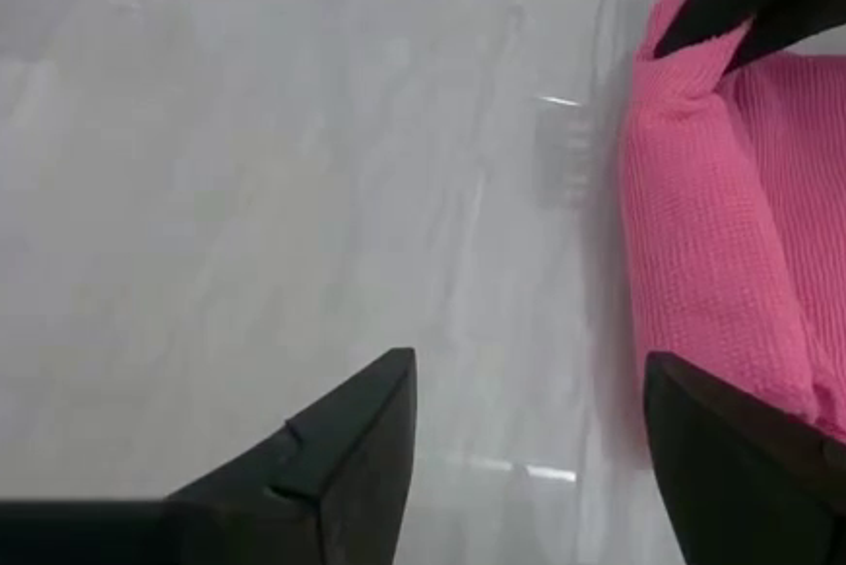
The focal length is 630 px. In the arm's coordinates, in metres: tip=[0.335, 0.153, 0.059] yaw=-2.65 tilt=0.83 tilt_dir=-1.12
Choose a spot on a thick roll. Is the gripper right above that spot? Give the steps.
Thick roll: pixel (707, 241)
Spot straight below the gripper: (506, 442)
Offset right in the picture ≈ 0.056 m
Offset up in the picture ≈ 0.053 m
Picture right, in the arm's axes = (cos(yaw), sin(yaw)) = (cos(-2.65), sin(-2.65)) = (-0.882, -0.472)
Picture up, in the arm's axes = (-sin(yaw), cos(yaw)) = (0.472, -0.882)
Move = offset right × picture right + offset up × picture up = 0.056 × (-0.882, -0.472) + 0.053 × (0.472, -0.882) = (-0.024, -0.073) m
Target = tip + move = (0.335, 0.153) + (-0.024, -0.073) = (0.311, 0.080) m
Distance to move = √((-0.024)² + (-0.073)²) = 0.077 m
Lined up (within 0.02 m)? 0.077 ≥ 0.02, so no
